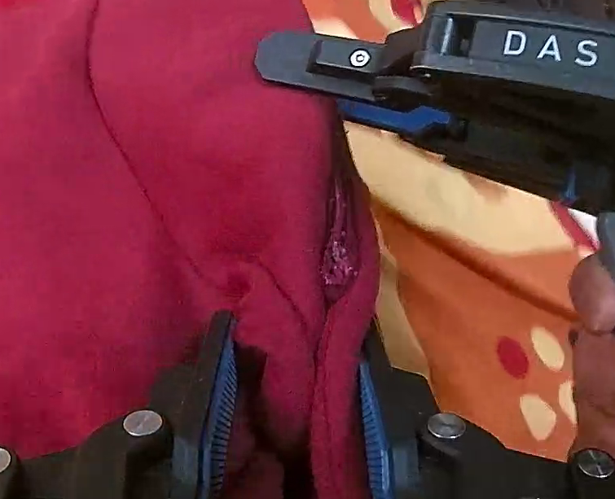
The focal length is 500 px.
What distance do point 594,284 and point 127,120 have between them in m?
0.134

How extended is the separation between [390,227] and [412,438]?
277mm

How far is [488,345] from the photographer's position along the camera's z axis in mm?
349

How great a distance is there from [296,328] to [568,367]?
1.109 feet

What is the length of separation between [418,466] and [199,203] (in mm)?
85

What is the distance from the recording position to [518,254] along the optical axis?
1.360ft

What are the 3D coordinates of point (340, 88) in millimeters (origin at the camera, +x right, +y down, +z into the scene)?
(9, -43, 131)

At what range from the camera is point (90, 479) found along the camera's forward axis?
0.066 metres

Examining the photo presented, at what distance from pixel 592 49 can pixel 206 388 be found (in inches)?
3.77

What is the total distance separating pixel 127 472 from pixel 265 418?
0.155ft

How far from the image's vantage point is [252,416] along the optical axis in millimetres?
112

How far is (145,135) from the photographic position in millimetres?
133

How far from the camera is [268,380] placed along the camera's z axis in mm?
112

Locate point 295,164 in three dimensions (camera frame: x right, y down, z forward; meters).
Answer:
(-0.003, -0.021, 0.124)

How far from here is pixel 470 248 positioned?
38.0 cm

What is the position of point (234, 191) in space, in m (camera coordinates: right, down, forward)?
(-0.019, -0.015, 0.127)

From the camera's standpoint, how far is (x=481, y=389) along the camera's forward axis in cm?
32.3

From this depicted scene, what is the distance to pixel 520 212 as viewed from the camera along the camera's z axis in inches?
17.98
